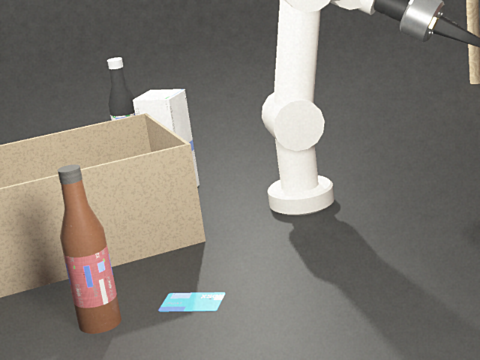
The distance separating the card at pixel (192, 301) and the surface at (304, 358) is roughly 0.8 ft.
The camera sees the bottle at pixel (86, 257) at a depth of 3.9 ft.
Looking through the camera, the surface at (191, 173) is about 4.7 ft away.
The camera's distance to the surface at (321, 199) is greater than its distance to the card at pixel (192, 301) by 0.8 ft.
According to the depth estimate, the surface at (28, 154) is 5.2 ft from the camera.
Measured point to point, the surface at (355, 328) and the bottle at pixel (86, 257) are 1.2 ft apart.
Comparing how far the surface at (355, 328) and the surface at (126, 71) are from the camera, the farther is the surface at (126, 71).
